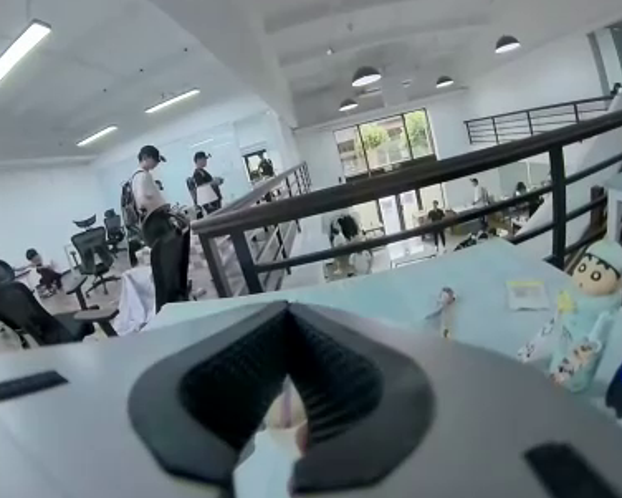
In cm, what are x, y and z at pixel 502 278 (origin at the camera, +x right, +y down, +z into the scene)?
(48.4, 9.9, 57.3)

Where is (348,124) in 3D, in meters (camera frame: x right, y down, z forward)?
(1.104, -3.458, 6.396)

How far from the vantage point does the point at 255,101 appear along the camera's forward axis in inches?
176.17

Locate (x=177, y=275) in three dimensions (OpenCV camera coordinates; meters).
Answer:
(-0.699, 0.165, 1.250)

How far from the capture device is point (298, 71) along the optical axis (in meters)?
5.140

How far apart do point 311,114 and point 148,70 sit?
4369 millimetres

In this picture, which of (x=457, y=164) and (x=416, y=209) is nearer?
(x=457, y=164)

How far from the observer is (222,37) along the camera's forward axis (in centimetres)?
128.5

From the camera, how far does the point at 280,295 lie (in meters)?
0.844

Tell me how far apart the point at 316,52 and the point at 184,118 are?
3.408 m

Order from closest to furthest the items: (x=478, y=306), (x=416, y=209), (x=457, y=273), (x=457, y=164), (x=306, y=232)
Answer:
(x=478, y=306), (x=457, y=273), (x=457, y=164), (x=306, y=232), (x=416, y=209)

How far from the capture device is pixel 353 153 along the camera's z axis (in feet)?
21.938

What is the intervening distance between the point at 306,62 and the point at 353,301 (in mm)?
5939

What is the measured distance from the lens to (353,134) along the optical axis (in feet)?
21.318

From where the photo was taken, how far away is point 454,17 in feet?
12.047

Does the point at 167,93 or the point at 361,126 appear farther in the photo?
the point at 361,126

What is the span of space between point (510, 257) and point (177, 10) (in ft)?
6.117

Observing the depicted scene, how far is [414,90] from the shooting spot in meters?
5.706

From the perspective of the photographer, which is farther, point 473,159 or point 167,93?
point 167,93

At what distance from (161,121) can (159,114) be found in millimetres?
168

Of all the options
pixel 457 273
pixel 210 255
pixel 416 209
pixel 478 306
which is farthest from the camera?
pixel 416 209

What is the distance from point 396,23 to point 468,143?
413.1cm

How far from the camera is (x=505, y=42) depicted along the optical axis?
2928mm
